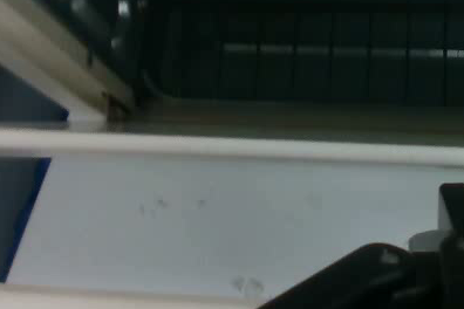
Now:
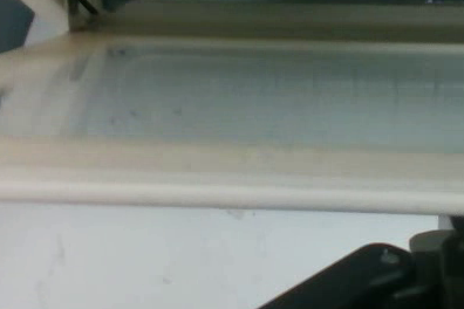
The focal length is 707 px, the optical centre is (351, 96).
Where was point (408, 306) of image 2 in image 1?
moved
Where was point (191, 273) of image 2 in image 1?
out of view
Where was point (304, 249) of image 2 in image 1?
out of view
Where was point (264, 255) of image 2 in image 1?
out of view
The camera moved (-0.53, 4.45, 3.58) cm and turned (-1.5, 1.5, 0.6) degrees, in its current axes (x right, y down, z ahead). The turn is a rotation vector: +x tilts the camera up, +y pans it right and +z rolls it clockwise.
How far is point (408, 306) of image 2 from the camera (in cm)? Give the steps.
Same point in image 1: it moved, so can't triangulate
Depth by eye: about 12.7 cm
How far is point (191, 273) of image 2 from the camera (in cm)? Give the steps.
Same point in image 1: out of view, so can't triangulate
Depth by eye: about 38.9 cm
